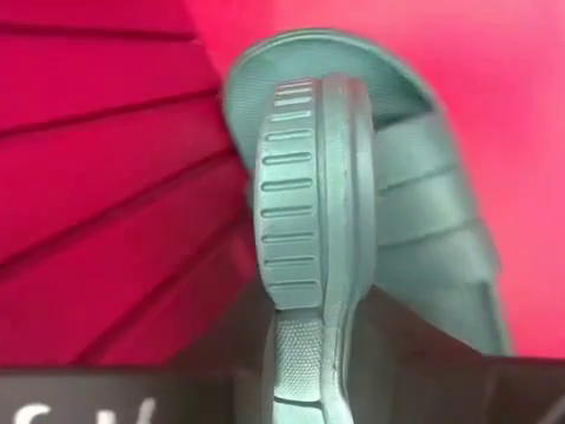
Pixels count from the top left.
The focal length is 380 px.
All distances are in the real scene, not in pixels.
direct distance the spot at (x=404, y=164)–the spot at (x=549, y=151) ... 3.7 inches
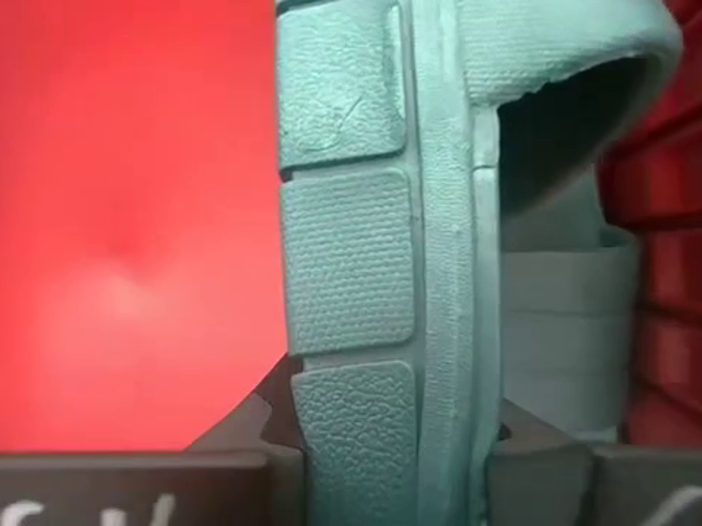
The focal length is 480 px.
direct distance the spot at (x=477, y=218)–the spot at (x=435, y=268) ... 0.3 inches
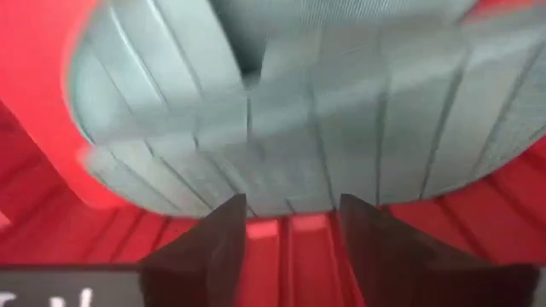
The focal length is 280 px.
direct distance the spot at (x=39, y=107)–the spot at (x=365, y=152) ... 9.8 inches
